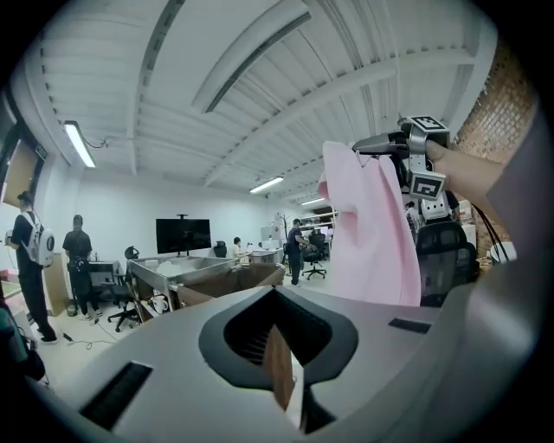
* **viewer distance to the point at x=312, y=104:** 1.26 m
* **the point at x=215, y=162 distance from viewpoint:** 2.63 m
* **lens-to-point at x=239, y=144 distance:** 2.18 m
* **the point at x=188, y=200 camera distance:** 2.98 m
* **the point at x=184, y=121 range from camera:** 1.41 m
* **distance the point at x=196, y=163 to the point at x=255, y=173:** 1.54 m
